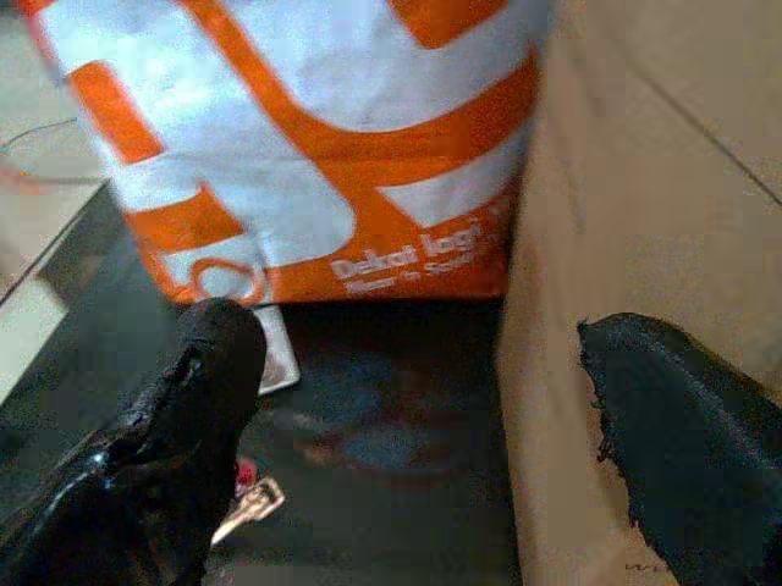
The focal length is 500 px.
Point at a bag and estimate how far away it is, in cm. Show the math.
Pixel: (330, 160)
Edges: (98, 153), (523, 153)
Size in the image = 523 - 98 = 425 px
True size ≈ 23.2 cm
Distance from the camera = focal length · true size / size in the image = 500 · 23.2 / 425 = 27.3 cm
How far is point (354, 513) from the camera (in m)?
0.27
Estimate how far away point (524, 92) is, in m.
0.21
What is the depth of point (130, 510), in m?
0.06
